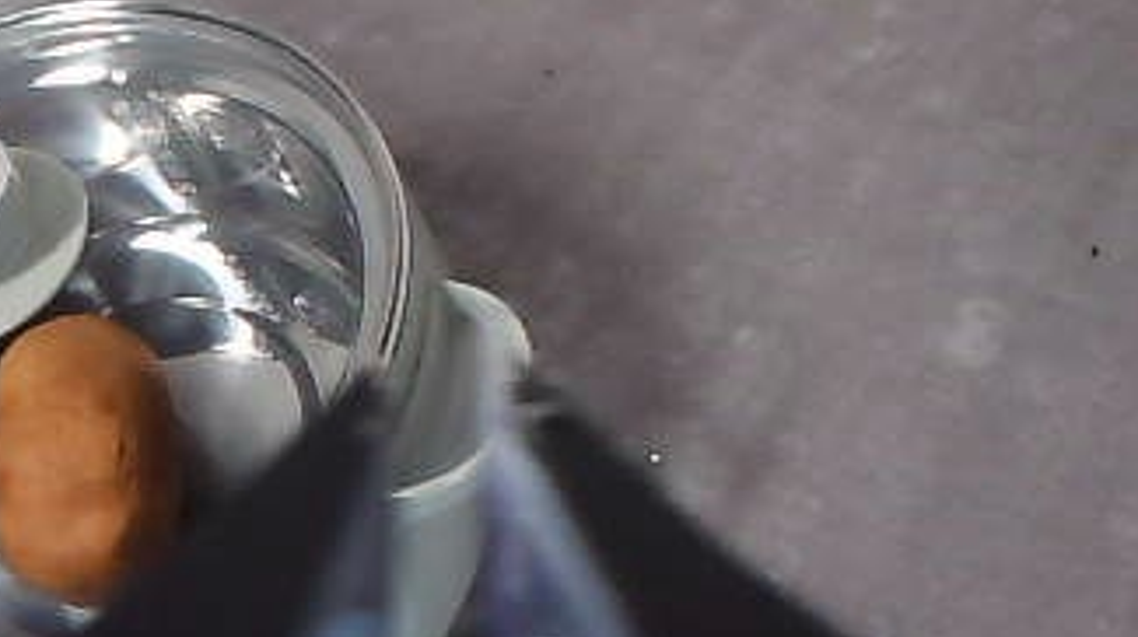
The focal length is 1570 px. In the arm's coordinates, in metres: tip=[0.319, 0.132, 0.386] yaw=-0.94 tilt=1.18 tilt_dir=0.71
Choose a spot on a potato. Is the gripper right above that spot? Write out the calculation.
Potato: at (78, 453)
Going straight down, the gripper lands: below the picture
Gap right in the picture ≈ -0.154 m
Gap up in the picture ≈ 0.181 m
Picture right, in the arm's axes = (cos(yaw), sin(yaw)) = (cos(-0.94), sin(-0.94)) = (0.590, -0.808)
Picture up, in the arm's axes = (-sin(yaw), cos(yaw)) = (0.808, 0.590)
Move = gap right × picture right + gap up × picture up = -0.154 × (0.590, -0.808) + 0.181 × (0.808, 0.590) = (0.055, 0.231) m
Goal = tip + move = (0.319, 0.132) + (0.055, 0.231) = (0.374, 0.363) m
Length of the move = √(0.055² + 0.231²) = 0.237 m
Lined up (within 0.02 m)? 0.237 ≥ 0.02, so no
